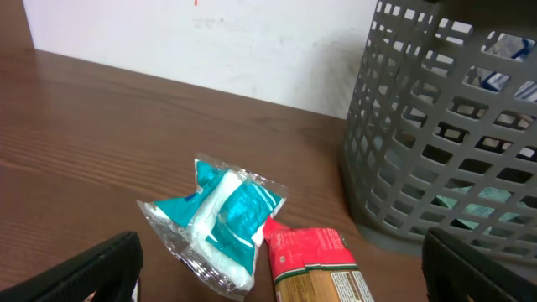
So is the dark grey lattice basket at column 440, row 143 left of the fingers, or right of them?
Answer:
right
How far must I push the gripper forward so the fingertips line up with the dark grey lattice basket (cm)? No need to be exact.
Answer:
13
